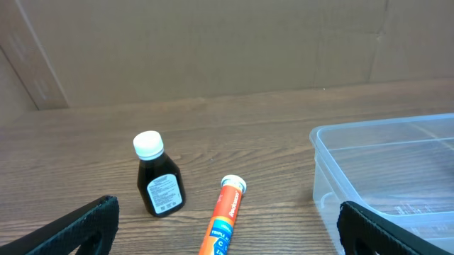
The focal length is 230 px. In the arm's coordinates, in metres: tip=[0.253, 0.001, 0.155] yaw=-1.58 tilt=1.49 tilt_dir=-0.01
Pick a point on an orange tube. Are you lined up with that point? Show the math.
Orange tube: at (220, 230)
Where the gripper would land if lowered vertically: below the picture
Gap right in the picture ~ -0.017 m
Gap up in the picture ~ 0.087 m
Picture right, in the arm's axes = (cos(yaw), sin(yaw)) = (cos(-1.58), sin(-1.58)) = (-0.009, -1.000)
Picture up, in the arm's axes = (-sin(yaw), cos(yaw)) = (1.000, -0.009)
Move = gap right * picture right + gap up * picture up = -0.017 * (-0.009, -1.000) + 0.087 * (1.000, -0.009) = (0.087, 0.016) m
Goal = tip + move = (0.253, 0.001) + (0.087, 0.016) = (0.340, 0.017) m
Distance to move = sqrt(0.087**2 + 0.016**2) = 0.088 m
Lined up (within 0.02 m)? 0.088 >= 0.02, so no
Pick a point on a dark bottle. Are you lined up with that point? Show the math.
Dark bottle: at (159, 181)
Where the gripper would land if lowered vertically: below the picture
Gap right in the picture ~ -0.085 m
Gap up in the picture ~ 0.132 m
Picture right, in the arm's axes = (cos(yaw), sin(yaw)) = (cos(-1.58), sin(-1.58)) = (-0.009, -1.000)
Picture up, in the arm's axes = (-sin(yaw), cos(yaw)) = (1.000, -0.009)
Move = gap right * picture right + gap up * picture up = -0.085 * (-0.009, -1.000) + 0.132 * (1.000, -0.009) = (0.133, 0.084) m
Goal = tip + move = (0.253, 0.001) + (0.133, 0.084) = (0.386, 0.085) m
Distance to move = sqrt(0.133**2 + 0.084**2) = 0.157 m
Lined up (within 0.02 m)? 0.157 >= 0.02, so no
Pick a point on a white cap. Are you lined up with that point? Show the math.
White cap: at (149, 145)
Where the gripper would land if lowered vertically: below the picture
Gap right in the picture ~ -0.089 m
Gap up in the picture ~ 0.141 m
Picture right, in the arm's axes = (cos(yaw), sin(yaw)) = (cos(-1.58), sin(-1.58)) = (-0.009, -1.000)
Picture up, in the arm's axes = (-sin(yaw), cos(yaw)) = (1.000, -0.009)
Move = gap right * picture right + gap up * picture up = -0.089 * (-0.009, -1.000) + 0.141 * (1.000, -0.009) = (0.142, 0.088) m
Goal = tip + move = (0.253, 0.001) + (0.142, 0.088) = (0.395, 0.089) m
Distance to move = sqrt(0.142**2 + 0.088**2) = 0.167 m
Lined up (within 0.02 m)? 0.167 >= 0.02, so no
